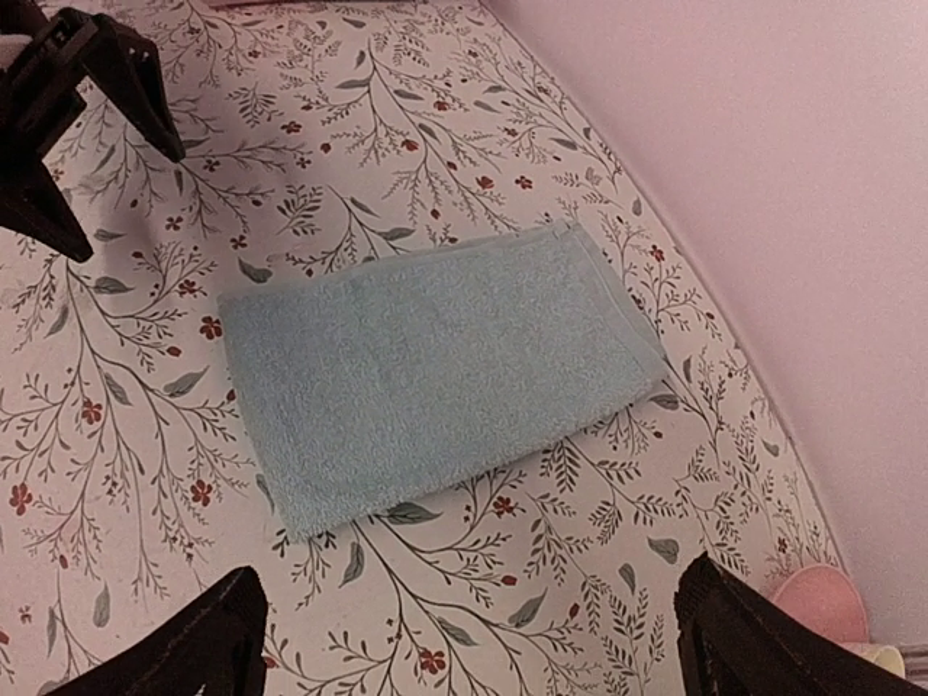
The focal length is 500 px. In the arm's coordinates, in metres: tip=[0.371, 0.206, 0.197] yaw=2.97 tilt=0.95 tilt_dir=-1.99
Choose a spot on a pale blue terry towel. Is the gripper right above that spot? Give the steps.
Pale blue terry towel: at (403, 376)
Going straight down, the gripper lands at: (366, 583)
Gap right in the picture ≈ 0.019 m
Gap up in the picture ≈ 0.129 m
Picture right, in the arm's axes = (cos(yaw), sin(yaw)) = (cos(2.97), sin(2.97)) = (-0.985, 0.171)
Picture up, in the arm's axes = (-sin(yaw), cos(yaw)) = (-0.171, -0.985)
Move = gap right × picture right + gap up × picture up = 0.019 × (-0.985, 0.171) + 0.129 × (-0.171, -0.985) = (-0.041, -0.124) m
Target = tip + move = (0.371, 0.206) + (-0.041, -0.124) = (0.330, 0.082) m
Length of the move = √((-0.041)² + (-0.124)²) = 0.131 m
Lined up (within 0.02 m)? 0.131 ≥ 0.02, so no
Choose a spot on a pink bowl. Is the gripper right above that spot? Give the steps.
Pink bowl: at (817, 595)
Going straight down, the gripper lands at: (366, 583)
Gap right in the picture ≈ 0.386 m
Gap up in the picture ≈ -0.053 m
Picture right, in the arm's axes = (cos(yaw), sin(yaw)) = (cos(2.97), sin(2.97)) = (-0.985, 0.171)
Picture up, in the arm's axes = (-sin(yaw), cos(yaw)) = (-0.171, -0.985)
Move = gap right × picture right + gap up × picture up = 0.386 × (-0.985, 0.171) + (-0.053) × (-0.171, -0.985) = (-0.371, 0.118) m
Target = tip + move = (0.371, 0.206) + (-0.371, 0.118) = (0.000, 0.324) m
Length of the move = √((-0.371)² + 0.118²) = 0.389 m
Lined up (within 0.02 m)? 0.389 ≥ 0.02, so no
